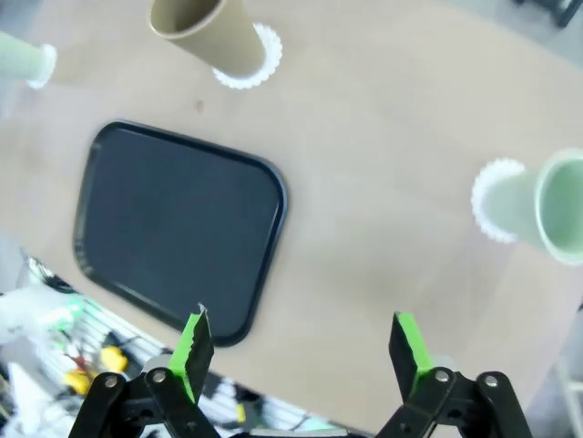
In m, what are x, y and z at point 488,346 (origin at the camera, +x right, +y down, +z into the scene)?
(0.249, 0.153, 0.358)

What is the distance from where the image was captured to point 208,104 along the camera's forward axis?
41.0cm

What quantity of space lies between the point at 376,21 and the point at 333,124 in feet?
0.498

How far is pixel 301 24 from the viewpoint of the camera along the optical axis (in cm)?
37.5

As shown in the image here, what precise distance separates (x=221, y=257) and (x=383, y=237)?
0.680 feet

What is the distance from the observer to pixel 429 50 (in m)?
0.346

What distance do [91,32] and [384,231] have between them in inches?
23.65

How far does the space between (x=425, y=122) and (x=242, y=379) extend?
41.9 cm

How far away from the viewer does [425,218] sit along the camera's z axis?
0.366 metres

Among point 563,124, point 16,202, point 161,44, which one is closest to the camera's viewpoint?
point 563,124

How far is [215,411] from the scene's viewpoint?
0.622 m

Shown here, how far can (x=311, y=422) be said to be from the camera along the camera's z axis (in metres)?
0.571

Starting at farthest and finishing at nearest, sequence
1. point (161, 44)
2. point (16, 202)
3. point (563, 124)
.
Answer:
point (16, 202) → point (161, 44) → point (563, 124)

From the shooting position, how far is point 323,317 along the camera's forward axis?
40.4cm

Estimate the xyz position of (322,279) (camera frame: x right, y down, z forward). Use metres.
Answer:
(0.032, 0.064, 0.400)

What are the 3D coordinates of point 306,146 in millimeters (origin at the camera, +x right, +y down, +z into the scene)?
(13, -97, 389)

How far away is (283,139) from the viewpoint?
1.292ft

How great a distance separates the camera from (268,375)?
16.87 inches

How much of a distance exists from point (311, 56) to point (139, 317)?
450 mm

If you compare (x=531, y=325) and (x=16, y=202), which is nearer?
(x=531, y=325)

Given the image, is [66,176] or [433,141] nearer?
[433,141]

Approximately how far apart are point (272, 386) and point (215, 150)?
0.330 m

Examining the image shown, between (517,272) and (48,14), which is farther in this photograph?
(48,14)
